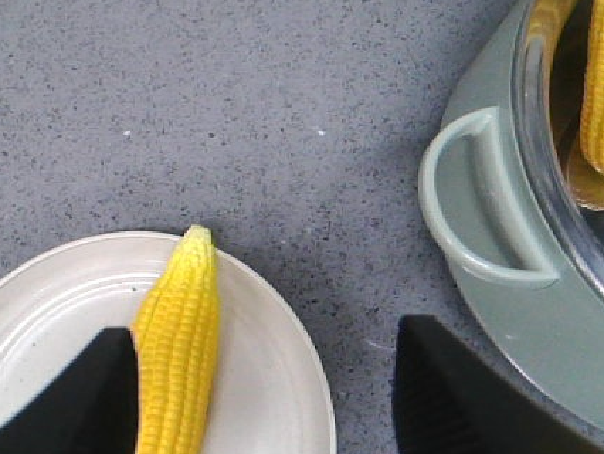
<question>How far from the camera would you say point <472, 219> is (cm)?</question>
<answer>approximately 30.1 centimeters</answer>
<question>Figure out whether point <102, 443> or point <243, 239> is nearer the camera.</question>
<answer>point <102, 443></answer>
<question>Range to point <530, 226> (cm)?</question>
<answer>approximately 26.7 centimeters</answer>
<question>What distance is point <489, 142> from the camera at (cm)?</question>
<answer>approximately 27.7 centimeters</answer>
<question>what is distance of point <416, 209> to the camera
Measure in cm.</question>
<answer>approximately 40.2 centimeters</answer>
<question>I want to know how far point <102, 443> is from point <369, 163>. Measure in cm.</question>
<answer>approximately 32.7 centimeters</answer>
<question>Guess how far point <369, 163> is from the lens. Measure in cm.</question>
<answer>approximately 40.8 centimeters</answer>
